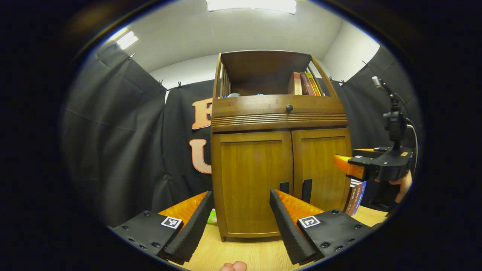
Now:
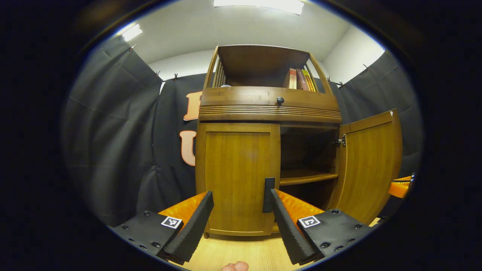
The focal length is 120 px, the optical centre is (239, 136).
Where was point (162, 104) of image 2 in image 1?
[168, 114]
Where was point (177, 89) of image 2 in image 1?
[183, 97]
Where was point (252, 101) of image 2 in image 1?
[261, 110]
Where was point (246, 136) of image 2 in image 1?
[259, 145]
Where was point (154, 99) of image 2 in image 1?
[160, 109]
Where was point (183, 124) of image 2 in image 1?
[192, 133]
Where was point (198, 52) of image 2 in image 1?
[199, 58]
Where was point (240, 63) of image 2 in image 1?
[243, 69]
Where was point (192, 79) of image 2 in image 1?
[197, 87]
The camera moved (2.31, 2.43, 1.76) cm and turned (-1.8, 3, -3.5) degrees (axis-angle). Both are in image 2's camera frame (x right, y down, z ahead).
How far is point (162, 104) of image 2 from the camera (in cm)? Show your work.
Same point in image 1: (168, 114)
Lens distortion: too large to triangulate
Estimated depth ≈ 93.1 cm
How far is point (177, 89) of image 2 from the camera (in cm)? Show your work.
Same point in image 1: (183, 97)
Lens distortion: too large to triangulate
Estimated depth ≈ 102.4 cm
